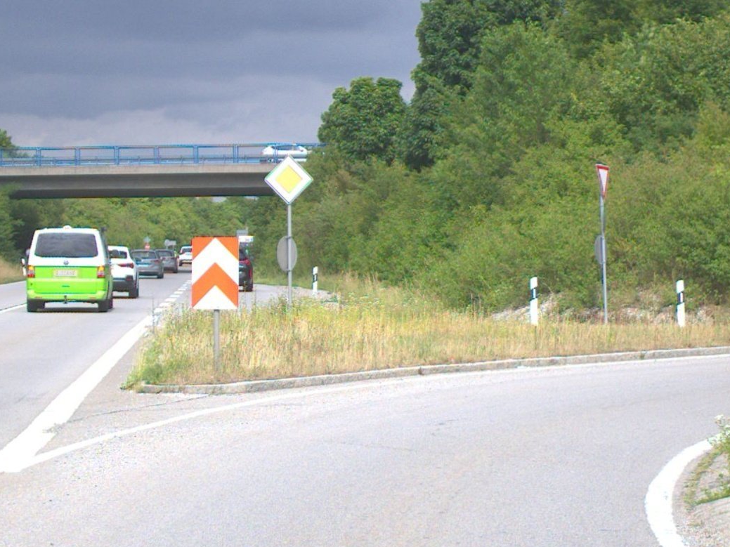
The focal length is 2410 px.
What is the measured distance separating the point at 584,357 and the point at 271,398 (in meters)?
8.19

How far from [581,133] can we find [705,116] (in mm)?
5738

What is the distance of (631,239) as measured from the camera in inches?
2035

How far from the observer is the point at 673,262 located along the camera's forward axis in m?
50.8

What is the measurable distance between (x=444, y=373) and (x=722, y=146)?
28.4 meters

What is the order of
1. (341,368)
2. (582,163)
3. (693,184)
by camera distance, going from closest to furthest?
1. (341,368)
2. (693,184)
3. (582,163)

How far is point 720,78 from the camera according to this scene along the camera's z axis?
196 ft

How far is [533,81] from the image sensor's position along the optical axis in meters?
65.3

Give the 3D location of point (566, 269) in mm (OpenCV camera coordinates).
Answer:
(4594, -102, 54975)

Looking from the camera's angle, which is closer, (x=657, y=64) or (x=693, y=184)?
(x=693, y=184)

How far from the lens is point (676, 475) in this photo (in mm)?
16186

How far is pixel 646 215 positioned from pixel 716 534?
3904 centimetres

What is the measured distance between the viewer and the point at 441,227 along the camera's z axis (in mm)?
74694

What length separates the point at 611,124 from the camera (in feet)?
198

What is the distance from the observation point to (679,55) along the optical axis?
220 feet

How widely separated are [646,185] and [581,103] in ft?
41.9

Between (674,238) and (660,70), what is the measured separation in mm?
11940

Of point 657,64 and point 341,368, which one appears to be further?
point 657,64

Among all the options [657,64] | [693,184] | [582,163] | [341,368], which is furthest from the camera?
[657,64]

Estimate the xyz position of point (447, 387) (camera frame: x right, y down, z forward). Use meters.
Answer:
(0.85, 1.18, 25.06)

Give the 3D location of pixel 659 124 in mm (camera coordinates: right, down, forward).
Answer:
(7298, -3671, 60000)

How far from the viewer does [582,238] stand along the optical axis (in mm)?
53530
